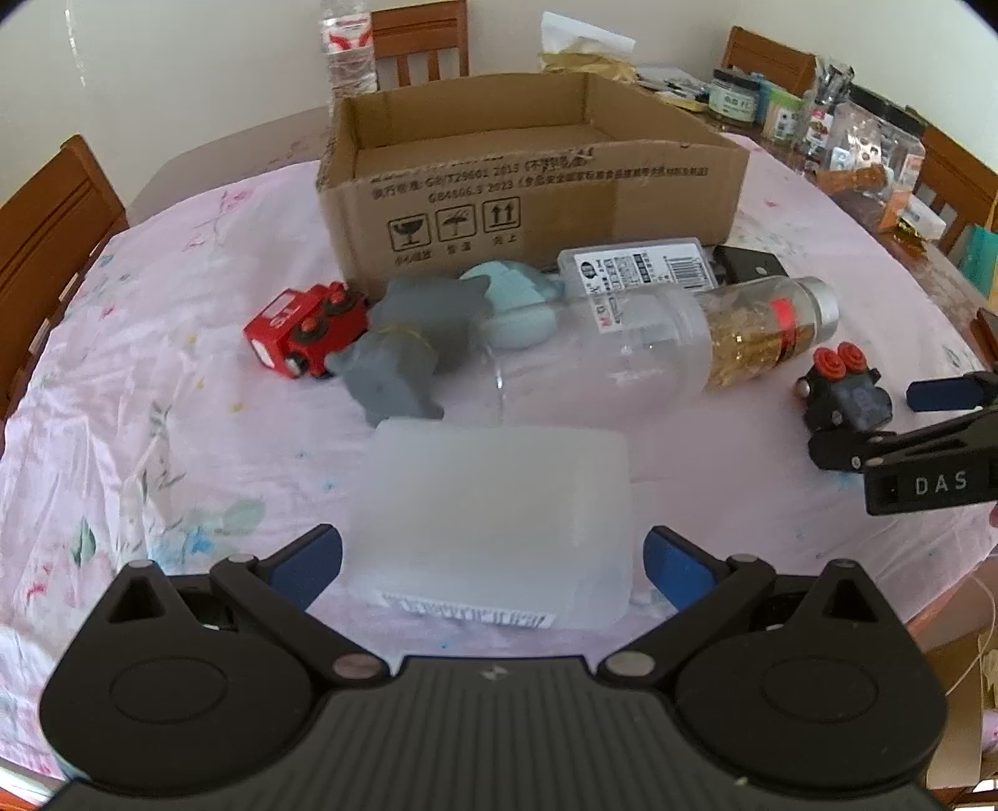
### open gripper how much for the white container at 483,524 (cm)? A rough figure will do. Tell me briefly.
The white container at 483,524: about 8 centimetres.

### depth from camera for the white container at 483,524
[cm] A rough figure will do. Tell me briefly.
Looks like 13 centimetres.

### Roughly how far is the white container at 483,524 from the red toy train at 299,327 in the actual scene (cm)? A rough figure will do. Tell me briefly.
Somewhere around 13 centimetres.

